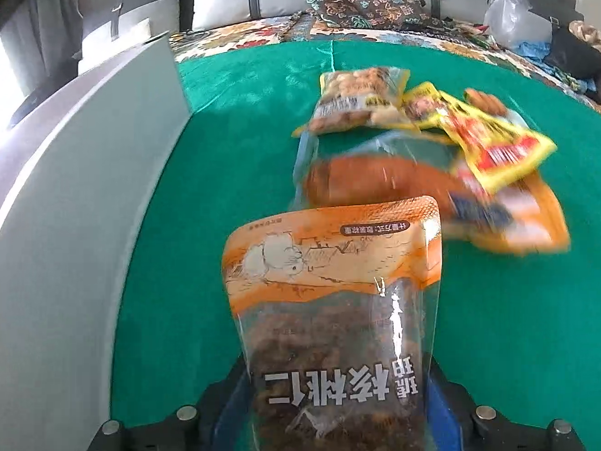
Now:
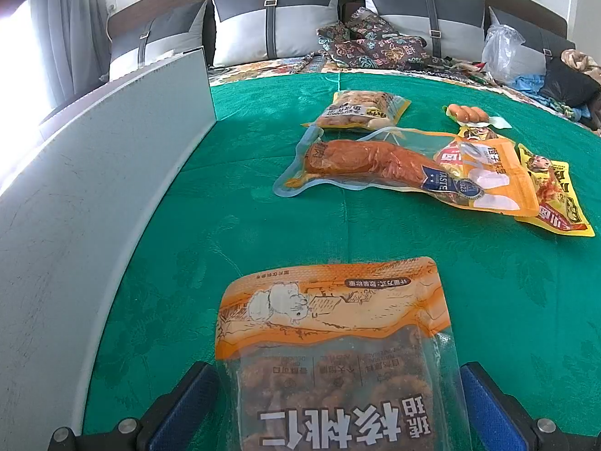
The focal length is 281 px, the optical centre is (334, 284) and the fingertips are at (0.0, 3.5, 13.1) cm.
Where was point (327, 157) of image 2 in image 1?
[334, 185]
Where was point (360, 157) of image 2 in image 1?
[375, 184]
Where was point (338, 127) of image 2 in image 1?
[336, 131]
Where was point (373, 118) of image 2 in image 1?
[375, 110]
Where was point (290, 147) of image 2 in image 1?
[279, 159]
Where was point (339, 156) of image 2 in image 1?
[349, 182]
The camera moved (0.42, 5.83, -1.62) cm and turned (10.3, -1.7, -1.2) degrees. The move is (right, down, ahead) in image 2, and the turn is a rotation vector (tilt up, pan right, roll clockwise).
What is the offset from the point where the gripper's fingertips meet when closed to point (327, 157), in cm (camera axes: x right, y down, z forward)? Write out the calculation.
In image 1: (334, 185)
Lens distortion: too large to triangulate
Depth ≈ 17.9 cm
Right of the camera ≈ -0.5 cm
Down from the camera ≈ -8.7 cm
Offset = (right, down, depth) - fingertips = (-0.5, -8.7, 17.9) - (0.0, 3.5, 13.1) = (-0.5, -12.2, 4.8) cm
Between the fingers? no
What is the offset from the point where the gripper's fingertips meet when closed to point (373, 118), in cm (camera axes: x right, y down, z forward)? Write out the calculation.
In image 1: (375, 110)
Lens distortion: too large to triangulate
Depth ≈ 21.5 cm
Right of the camera ≈ 3.4 cm
Down from the camera ≈ -14.7 cm
Offset = (right, down, depth) - fingertips = (3.4, -14.7, 21.5) - (0.0, 3.5, 13.1) = (3.4, -18.2, 8.4) cm
Between the fingers? no
